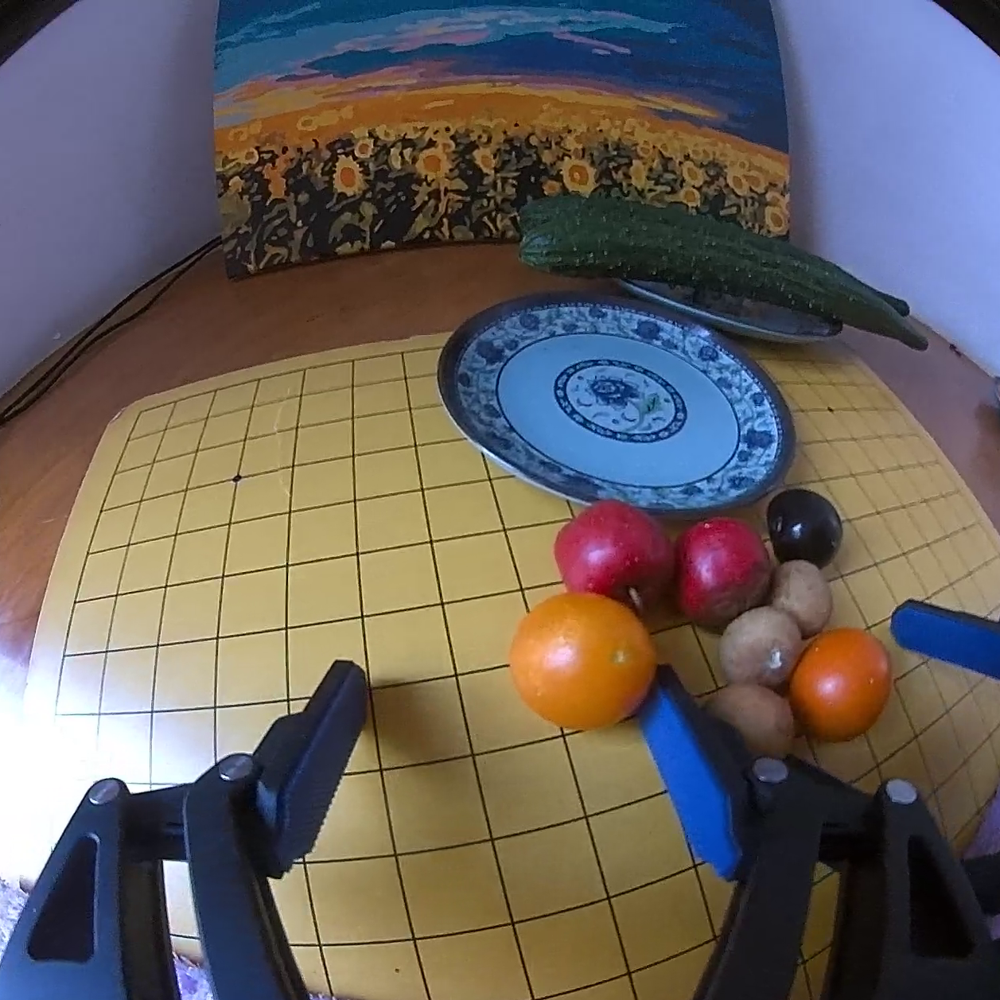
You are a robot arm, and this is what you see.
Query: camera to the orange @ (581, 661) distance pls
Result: about 97 millimetres
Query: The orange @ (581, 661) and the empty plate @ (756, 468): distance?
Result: about 118 millimetres
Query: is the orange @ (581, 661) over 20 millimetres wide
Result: yes
